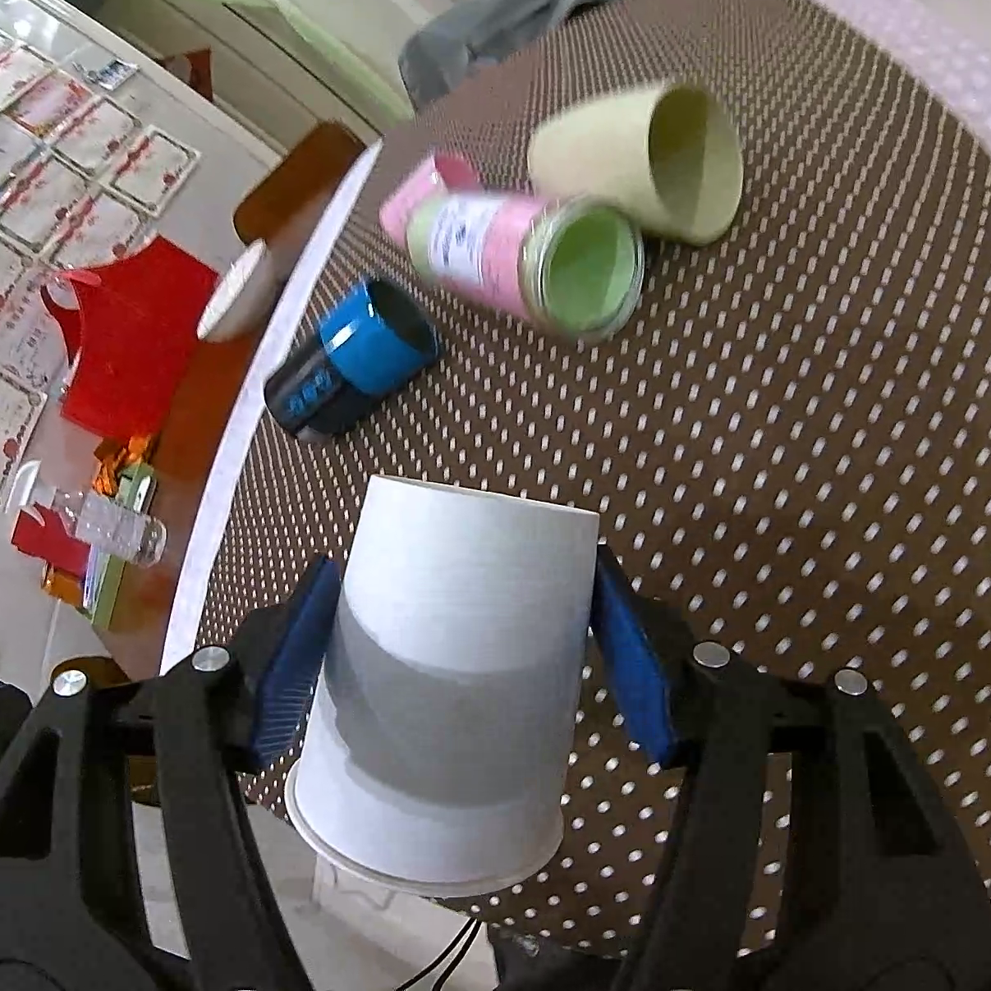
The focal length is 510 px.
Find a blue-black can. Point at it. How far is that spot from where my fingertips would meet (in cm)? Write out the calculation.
Where the fingertips would meet: at (464, 571), depth ≈ 12.9 cm
Blue-black can: at (378, 337), depth ≈ 28.6 cm
Ahead = object depth − fingertip depth = 28.6 − 12.9 = 15.7 cm
Right of the fingertips ≈ -4.9 cm
Down from the fingertips ≈ -9.1 cm
Total distance = √(ahead² + right² + down²) = √(15.7² + (-4.9)² + (-9.1)²) = 18.8 cm
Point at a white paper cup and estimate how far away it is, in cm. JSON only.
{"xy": [428, 773], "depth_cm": 8.1}
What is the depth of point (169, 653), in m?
0.406
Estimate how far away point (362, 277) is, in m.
0.472
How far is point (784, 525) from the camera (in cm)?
14.8
